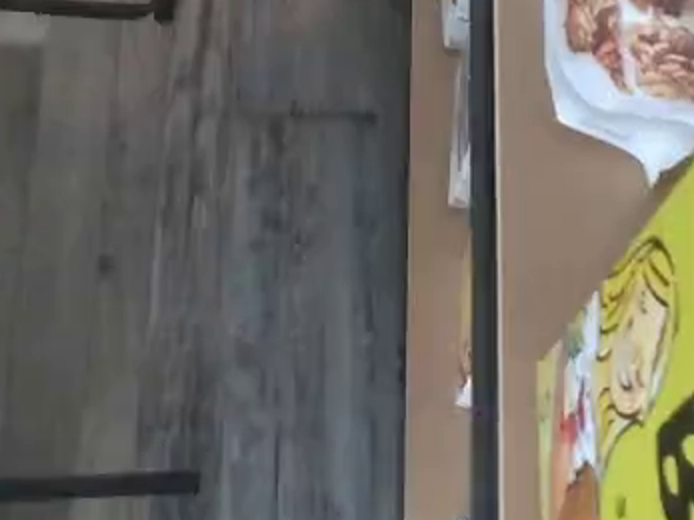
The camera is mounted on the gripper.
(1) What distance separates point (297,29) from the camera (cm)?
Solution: 119.0 centimetres
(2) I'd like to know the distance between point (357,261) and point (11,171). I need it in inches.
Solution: 12.9 inches
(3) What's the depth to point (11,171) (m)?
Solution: 1.140 metres
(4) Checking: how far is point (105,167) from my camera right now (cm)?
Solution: 114.0 centimetres
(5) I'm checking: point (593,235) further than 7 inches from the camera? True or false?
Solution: true
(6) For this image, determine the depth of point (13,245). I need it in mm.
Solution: 1113 millimetres
